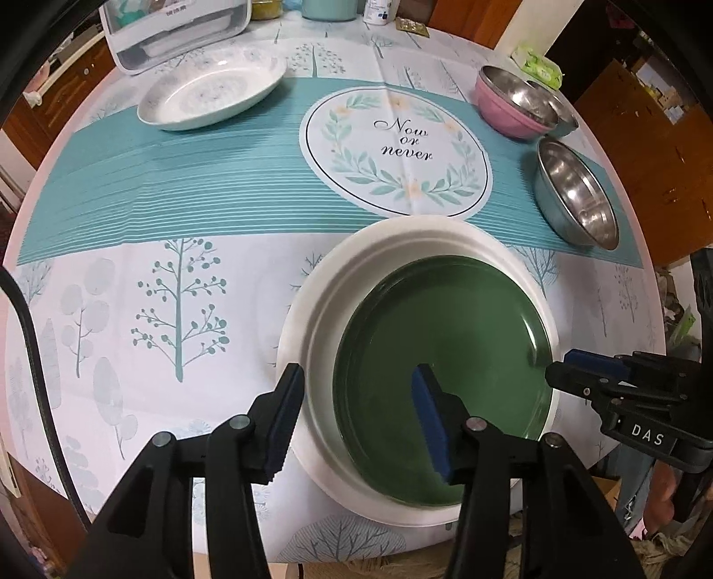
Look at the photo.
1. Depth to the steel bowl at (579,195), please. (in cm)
It's 24.9 cm away.
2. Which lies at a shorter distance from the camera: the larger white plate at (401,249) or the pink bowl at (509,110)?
The larger white plate is closer.
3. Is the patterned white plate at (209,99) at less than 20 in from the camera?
yes
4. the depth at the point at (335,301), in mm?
I'd say 171 mm.
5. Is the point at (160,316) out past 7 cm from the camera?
yes
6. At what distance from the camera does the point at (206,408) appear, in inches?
That's 6.0 in.
